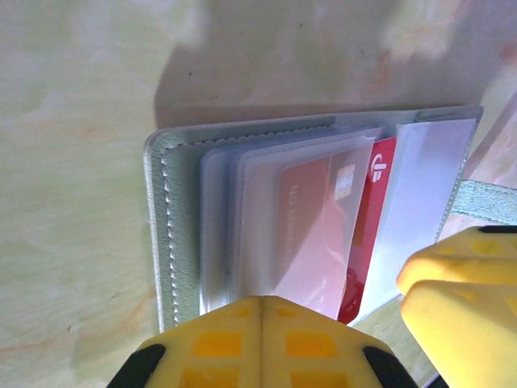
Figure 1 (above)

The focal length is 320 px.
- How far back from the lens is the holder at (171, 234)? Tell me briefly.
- Estimated at 7.6 cm.
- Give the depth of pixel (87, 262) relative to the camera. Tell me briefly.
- 7.1 cm.
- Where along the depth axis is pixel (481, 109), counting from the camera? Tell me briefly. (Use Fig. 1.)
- Roughly 16.0 cm from the viewpoint.
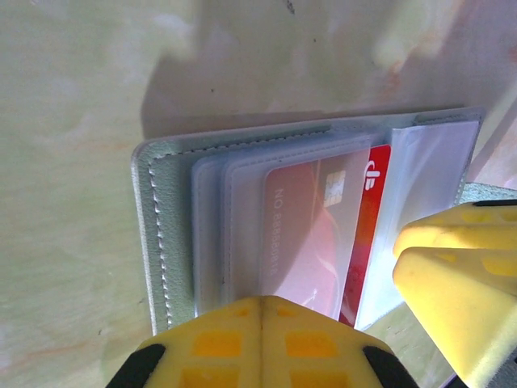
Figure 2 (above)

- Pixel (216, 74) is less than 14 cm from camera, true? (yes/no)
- Yes
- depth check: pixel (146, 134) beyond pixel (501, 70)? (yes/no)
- No
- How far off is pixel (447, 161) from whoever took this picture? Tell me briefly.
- That's 14.1 cm.
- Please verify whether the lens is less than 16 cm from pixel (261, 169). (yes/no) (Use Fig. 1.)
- Yes
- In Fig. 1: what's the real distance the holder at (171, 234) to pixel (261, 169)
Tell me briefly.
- Roughly 2.7 cm.
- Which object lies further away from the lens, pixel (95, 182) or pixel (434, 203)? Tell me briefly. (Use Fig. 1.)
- Pixel (434, 203) is farther.
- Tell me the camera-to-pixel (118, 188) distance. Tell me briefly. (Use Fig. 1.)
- 6.9 cm from the camera.
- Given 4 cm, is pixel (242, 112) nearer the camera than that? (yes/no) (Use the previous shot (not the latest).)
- No
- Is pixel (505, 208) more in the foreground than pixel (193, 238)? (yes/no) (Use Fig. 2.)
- No
